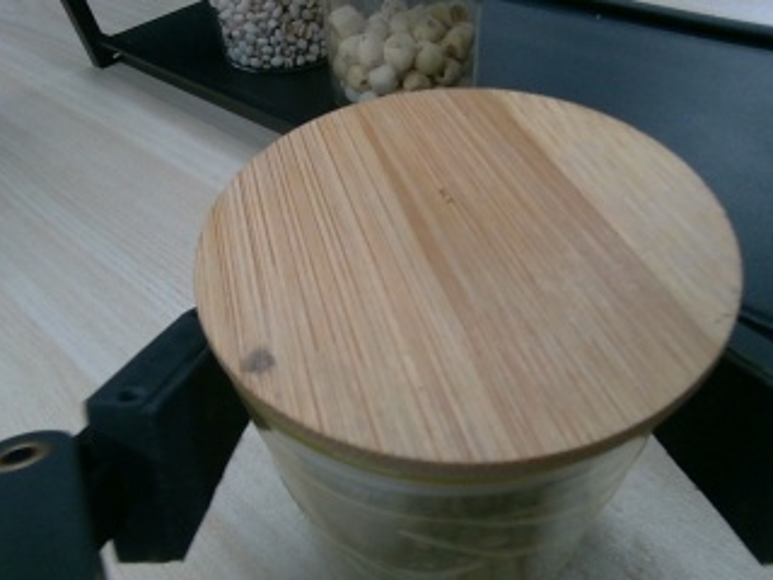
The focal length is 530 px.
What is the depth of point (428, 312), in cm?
6.5
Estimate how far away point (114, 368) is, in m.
0.180
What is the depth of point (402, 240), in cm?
7.5
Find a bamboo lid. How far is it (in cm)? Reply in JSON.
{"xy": [469, 279], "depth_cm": 6.9}
